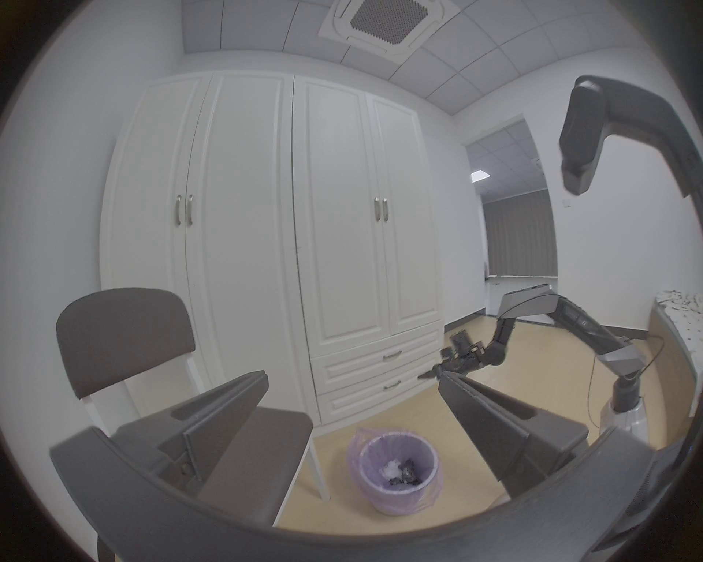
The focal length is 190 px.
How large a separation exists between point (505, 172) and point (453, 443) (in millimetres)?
5598

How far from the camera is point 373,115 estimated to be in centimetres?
80.9

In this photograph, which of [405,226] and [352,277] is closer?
[352,277]

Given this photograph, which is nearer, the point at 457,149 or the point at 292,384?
the point at 292,384

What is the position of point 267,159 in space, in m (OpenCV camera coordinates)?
(-0.320, -0.472, 0.616)

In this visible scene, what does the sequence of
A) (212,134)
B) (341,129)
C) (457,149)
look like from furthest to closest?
(457,149), (341,129), (212,134)

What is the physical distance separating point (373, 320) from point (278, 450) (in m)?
0.631

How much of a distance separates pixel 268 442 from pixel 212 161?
883 mm

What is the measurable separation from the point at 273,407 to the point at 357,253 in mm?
735

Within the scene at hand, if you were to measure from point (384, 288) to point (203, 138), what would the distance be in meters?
0.993

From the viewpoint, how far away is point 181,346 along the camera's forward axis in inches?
16.19

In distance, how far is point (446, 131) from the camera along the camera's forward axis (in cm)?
191.7

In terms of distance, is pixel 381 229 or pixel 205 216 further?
pixel 381 229

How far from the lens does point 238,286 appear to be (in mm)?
604

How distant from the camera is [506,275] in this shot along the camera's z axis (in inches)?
196.81

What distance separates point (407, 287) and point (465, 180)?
2.137m

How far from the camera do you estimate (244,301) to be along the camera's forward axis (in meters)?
0.613

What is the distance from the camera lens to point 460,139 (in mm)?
2057

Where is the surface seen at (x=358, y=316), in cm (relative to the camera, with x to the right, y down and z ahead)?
(3.2, 14.6, 81.5)

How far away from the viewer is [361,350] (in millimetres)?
820

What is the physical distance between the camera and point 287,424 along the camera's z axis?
0.378 metres

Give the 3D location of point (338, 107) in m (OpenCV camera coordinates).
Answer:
(-0.064, -0.861, 0.723)

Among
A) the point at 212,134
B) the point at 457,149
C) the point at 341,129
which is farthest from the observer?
the point at 457,149
